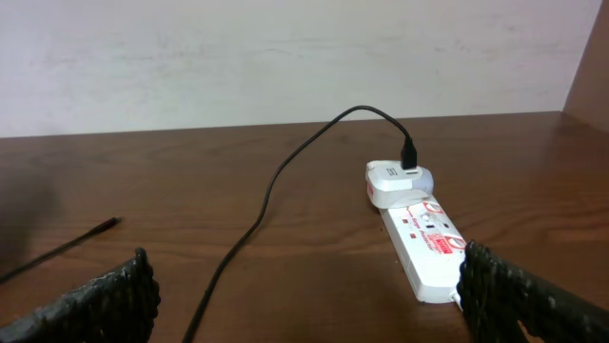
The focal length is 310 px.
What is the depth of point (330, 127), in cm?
59.3
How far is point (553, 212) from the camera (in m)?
0.361
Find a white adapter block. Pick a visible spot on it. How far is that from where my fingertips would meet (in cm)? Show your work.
Where the fingertips would meet: at (301, 283), depth ≈ 9.5 cm
White adapter block: at (428, 241), depth ≈ 29.6 cm
Forward = object depth − fingertip depth = 29.6 − 9.5 = 20.1 cm
Right of the fingertips ≈ 12.2 cm
Down from the fingertips ≈ 3.4 cm
Distance = √(forward² + right² + down²) = √(20.1² + 12.2² + 3.4²) = 23.8 cm
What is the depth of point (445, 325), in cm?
24.9
